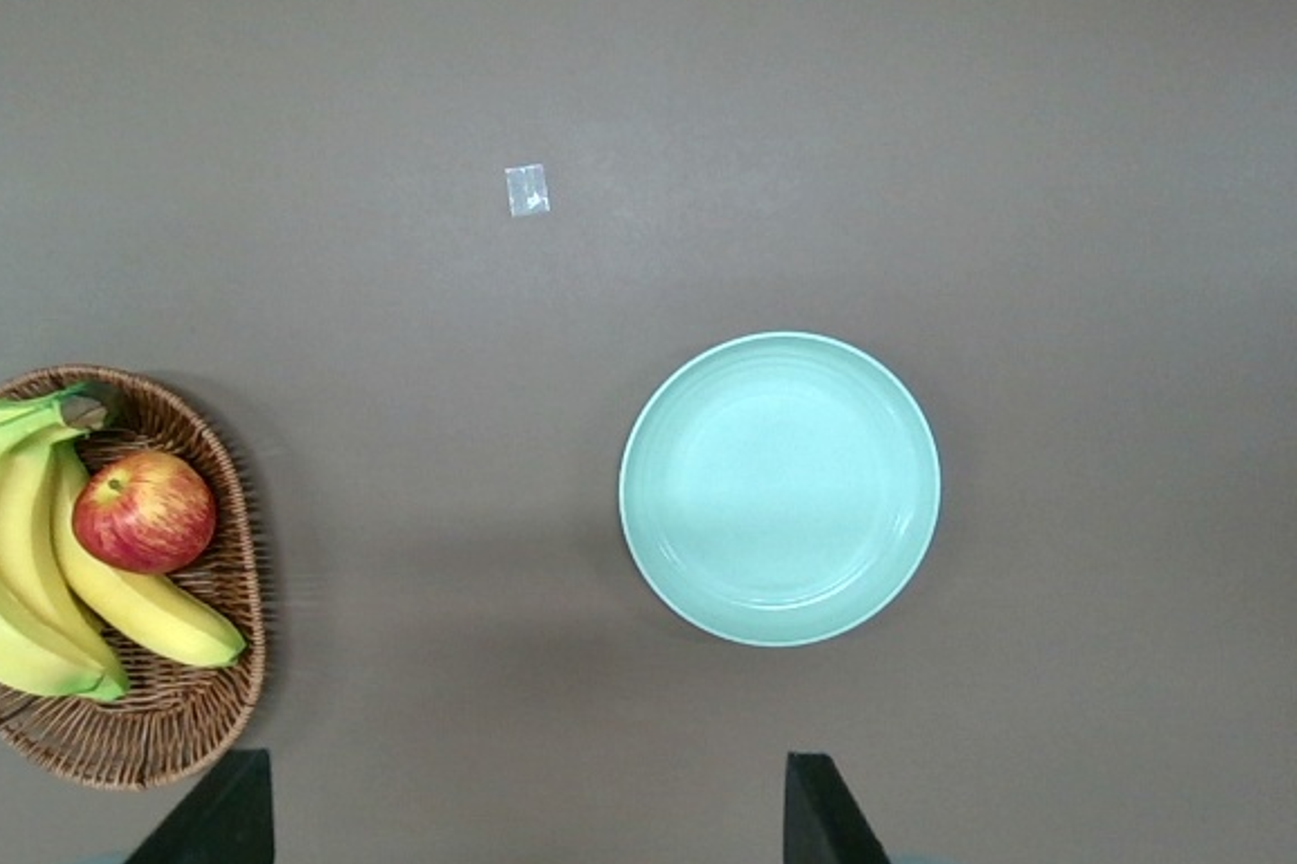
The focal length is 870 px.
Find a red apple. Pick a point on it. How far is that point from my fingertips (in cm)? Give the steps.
Where the fingertips would meet: at (531, 771), depth ≈ 16.4 cm
Red apple: at (142, 517), depth ≈ 50.9 cm
Ahead = object depth − fingertip depth = 50.9 − 16.4 = 34.5 cm
Right of the fingertips ≈ -25.1 cm
Down from the fingertips ≈ -1.9 cm
Straight-line distance = √(ahead² + right² + down²) = √(34.5² + (-25.1)² + (-1.9)²) = 42.7 cm
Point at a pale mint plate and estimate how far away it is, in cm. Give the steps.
Pixel: (782, 461)
Edge pixels: (620, 489), (939, 489)
Apparent size = 939 − 620 = 319 px
True size ≈ 19.5 cm
Depth = focal length × true size ÷ apparent size = 870 × 19.5 ÷ 319 = 53.2 cm
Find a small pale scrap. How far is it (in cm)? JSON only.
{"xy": [526, 180], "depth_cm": 54.3}
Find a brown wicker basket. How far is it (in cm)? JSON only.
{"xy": [178, 719], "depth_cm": 57.7}
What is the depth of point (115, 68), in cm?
54.5
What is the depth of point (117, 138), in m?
0.550
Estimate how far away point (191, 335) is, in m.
0.563
